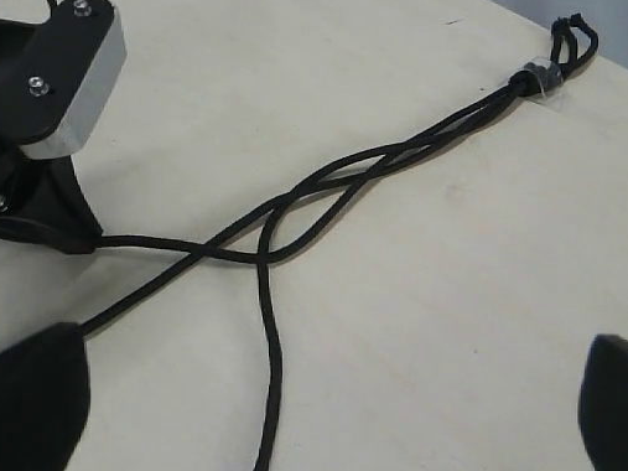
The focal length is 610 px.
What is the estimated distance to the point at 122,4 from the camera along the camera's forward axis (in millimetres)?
564

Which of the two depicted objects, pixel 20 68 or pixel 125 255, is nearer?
pixel 20 68

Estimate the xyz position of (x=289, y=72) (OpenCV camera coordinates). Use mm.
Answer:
(-21, -139, 519)

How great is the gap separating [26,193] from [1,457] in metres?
0.230

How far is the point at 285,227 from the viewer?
40.0cm

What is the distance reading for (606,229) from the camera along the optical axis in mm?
430

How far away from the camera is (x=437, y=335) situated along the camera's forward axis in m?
0.357

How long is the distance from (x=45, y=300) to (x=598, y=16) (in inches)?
31.11

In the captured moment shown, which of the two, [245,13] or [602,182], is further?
[245,13]

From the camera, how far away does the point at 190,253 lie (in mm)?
374

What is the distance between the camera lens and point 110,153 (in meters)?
0.430

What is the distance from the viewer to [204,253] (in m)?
0.372

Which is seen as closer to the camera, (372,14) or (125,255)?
(125,255)

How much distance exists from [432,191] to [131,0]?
1.125ft

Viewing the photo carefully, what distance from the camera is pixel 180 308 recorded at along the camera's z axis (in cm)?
35.1

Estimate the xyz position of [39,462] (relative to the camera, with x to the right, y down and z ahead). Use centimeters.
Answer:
(-4.6, 3.8, 10.5)

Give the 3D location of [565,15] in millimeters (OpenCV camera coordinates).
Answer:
(353, -309, 855)

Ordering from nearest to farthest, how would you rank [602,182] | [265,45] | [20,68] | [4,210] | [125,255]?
[20,68]
[4,210]
[125,255]
[602,182]
[265,45]

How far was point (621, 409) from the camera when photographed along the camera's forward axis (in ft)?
0.350

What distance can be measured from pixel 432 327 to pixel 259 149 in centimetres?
18.4

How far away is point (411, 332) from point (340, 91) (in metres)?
0.236

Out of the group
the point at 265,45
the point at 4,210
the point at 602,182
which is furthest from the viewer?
the point at 265,45

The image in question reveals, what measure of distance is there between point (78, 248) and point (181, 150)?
11.2 cm
